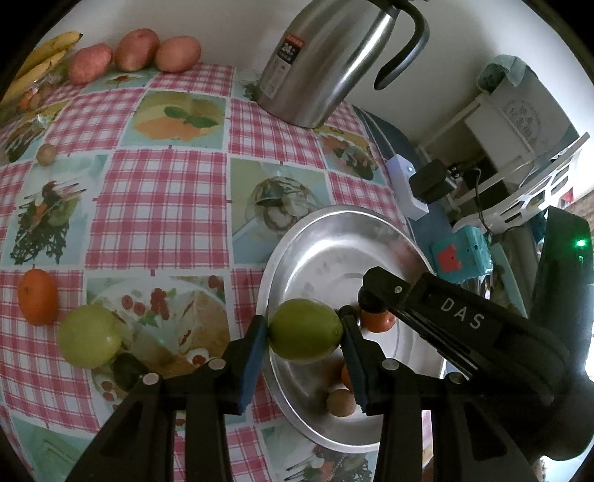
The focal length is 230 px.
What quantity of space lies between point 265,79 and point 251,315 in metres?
0.302

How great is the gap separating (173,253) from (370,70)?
1.625 ft

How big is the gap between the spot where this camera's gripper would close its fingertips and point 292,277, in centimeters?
6.7

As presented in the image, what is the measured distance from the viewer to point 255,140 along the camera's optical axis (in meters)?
0.235

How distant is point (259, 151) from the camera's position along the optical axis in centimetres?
23.3

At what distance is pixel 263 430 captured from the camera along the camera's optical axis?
140mm

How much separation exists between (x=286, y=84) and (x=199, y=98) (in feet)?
0.380

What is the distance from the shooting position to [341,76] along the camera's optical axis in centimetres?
21.9

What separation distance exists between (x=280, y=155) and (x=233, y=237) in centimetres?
12.3

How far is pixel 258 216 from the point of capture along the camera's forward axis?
0.671ft

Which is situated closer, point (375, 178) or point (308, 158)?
point (308, 158)

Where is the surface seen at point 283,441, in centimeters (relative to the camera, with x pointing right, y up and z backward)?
(-1.4, -14.6, -14.2)

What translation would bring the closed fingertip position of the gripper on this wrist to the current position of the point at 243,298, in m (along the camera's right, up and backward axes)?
(-0.045, 0.005, -0.043)

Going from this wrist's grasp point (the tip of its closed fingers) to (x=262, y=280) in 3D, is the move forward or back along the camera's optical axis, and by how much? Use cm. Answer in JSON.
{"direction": "forward", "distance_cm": 2.1}

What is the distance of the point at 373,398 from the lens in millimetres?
63

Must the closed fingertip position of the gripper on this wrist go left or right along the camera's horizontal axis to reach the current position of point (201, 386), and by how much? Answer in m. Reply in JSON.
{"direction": "left", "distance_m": 0.033}

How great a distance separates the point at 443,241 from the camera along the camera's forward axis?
12.47 inches

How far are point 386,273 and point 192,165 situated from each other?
0.645 feet

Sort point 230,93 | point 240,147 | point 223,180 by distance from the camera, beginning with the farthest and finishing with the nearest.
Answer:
point 230,93
point 240,147
point 223,180

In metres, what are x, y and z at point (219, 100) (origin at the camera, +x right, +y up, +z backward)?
(-0.109, 0.214, -0.234)

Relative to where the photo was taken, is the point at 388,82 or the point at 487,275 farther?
the point at 487,275

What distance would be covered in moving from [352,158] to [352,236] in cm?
15.2

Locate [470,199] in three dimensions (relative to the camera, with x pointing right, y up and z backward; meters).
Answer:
(0.418, 0.152, -0.432)

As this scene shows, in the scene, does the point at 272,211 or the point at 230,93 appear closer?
the point at 272,211

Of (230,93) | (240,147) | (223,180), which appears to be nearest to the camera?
(223,180)

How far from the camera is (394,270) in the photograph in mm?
262

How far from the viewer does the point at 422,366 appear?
223 mm
